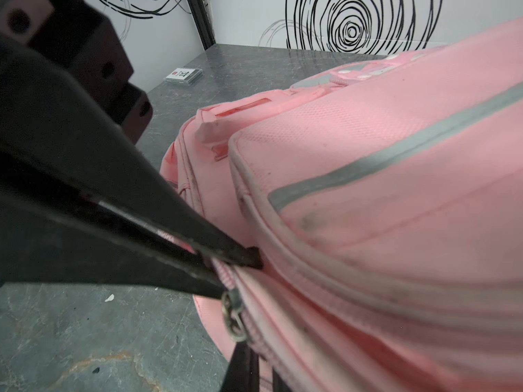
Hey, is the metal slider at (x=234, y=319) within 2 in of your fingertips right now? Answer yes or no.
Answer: yes
